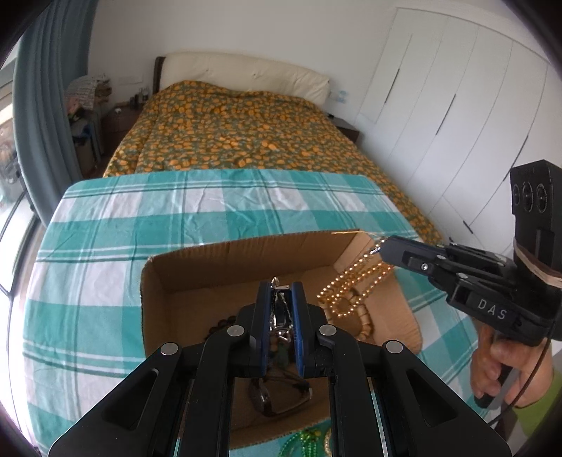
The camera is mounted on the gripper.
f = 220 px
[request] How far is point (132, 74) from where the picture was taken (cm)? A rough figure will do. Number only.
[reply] 128
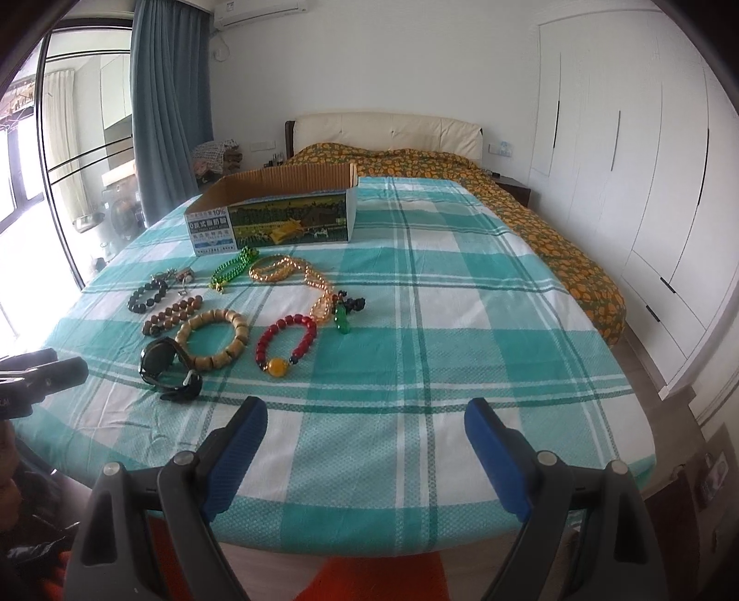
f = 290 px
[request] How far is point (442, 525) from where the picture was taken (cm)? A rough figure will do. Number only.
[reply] 14
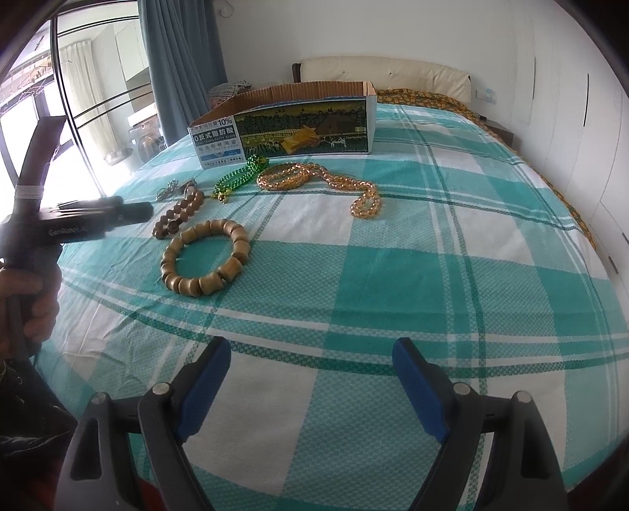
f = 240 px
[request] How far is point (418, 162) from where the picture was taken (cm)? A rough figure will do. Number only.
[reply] 28
